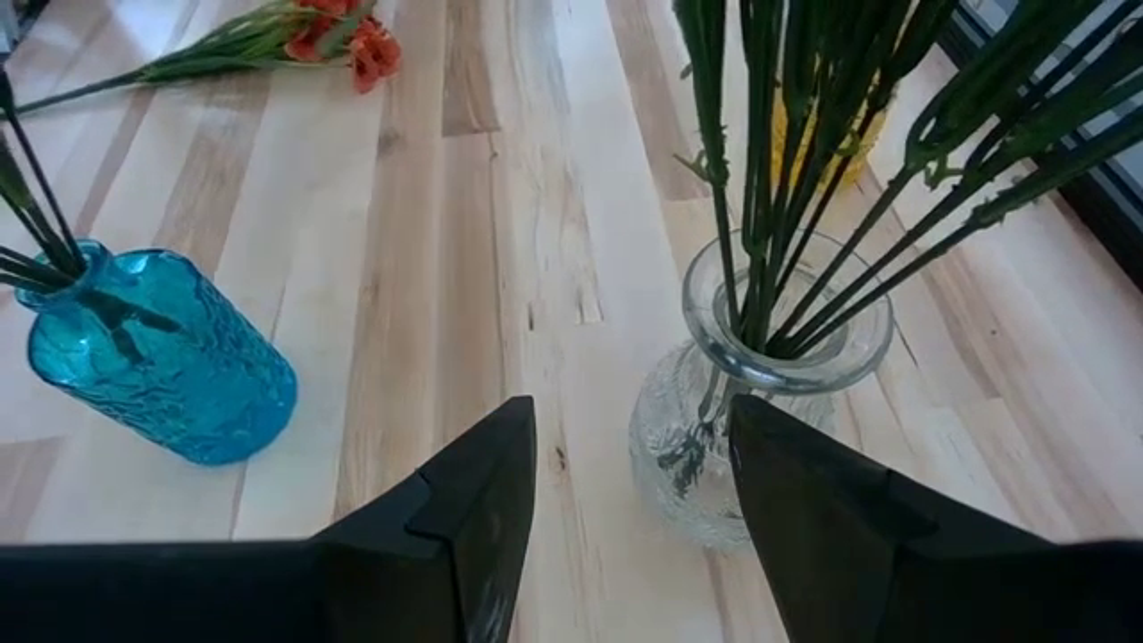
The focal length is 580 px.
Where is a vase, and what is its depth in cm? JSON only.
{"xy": [145, 345], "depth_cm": 20.6}
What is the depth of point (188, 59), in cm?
43.4
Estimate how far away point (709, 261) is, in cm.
15.6
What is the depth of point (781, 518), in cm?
8.4
